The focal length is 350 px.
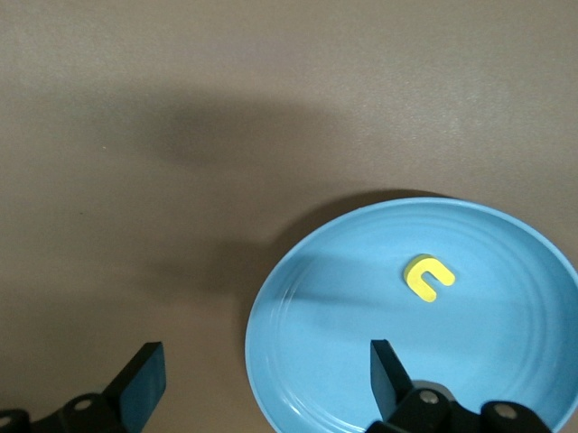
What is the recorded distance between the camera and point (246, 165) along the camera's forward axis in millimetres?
204

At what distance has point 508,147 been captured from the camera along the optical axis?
0.625ft

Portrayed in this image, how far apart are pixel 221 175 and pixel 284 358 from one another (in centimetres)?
12.4

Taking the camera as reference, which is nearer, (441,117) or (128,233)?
(441,117)

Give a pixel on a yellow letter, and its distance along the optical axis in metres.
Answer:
(415,278), 0.203 metres

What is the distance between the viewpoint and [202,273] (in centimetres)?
22.4

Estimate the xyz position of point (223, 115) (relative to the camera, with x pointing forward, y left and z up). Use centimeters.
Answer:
(19.7, 3.8, 5.8)

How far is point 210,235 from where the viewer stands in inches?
8.55

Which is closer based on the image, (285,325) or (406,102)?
(406,102)

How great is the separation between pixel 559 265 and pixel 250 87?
190 mm

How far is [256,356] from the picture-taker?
213 millimetres

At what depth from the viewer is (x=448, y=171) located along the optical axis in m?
0.196

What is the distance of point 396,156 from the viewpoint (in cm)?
19.6

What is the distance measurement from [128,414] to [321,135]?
6.11 inches

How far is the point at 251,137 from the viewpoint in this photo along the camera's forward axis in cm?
19.9

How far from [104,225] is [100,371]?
11.3 cm

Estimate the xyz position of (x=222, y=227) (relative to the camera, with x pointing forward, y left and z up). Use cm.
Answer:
(21.5, 4.2, -0.6)

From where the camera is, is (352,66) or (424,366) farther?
(424,366)
